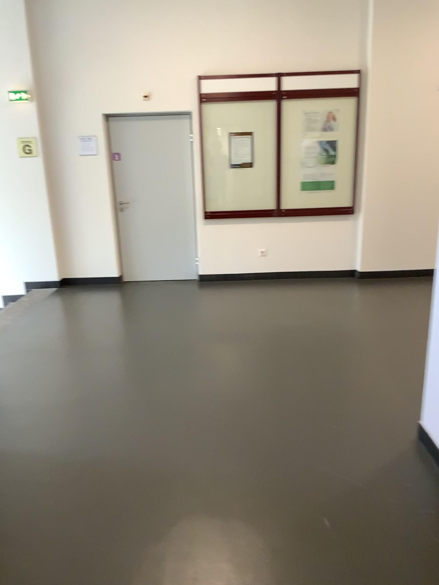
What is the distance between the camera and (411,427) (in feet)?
9.10

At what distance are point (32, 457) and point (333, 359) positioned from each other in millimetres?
2218

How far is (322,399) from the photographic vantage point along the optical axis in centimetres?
311

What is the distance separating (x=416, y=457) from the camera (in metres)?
2.50

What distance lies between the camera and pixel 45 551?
1.98 m

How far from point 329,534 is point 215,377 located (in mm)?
1578

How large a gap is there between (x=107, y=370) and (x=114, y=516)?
1.57 meters

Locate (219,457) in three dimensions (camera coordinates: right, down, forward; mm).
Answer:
(5, 901, 2551)

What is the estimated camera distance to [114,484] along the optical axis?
2355mm

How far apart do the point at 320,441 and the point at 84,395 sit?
1.57 m

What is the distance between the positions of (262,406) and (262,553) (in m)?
1.14

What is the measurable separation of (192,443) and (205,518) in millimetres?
575

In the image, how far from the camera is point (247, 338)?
4180 millimetres

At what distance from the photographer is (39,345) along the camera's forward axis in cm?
415

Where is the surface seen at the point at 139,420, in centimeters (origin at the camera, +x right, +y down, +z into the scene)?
(-48, 81, 291)

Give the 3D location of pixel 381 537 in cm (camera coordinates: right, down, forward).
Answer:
(67, 103, 200)

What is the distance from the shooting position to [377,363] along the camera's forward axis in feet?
11.8

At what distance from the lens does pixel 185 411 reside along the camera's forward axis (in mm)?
3006
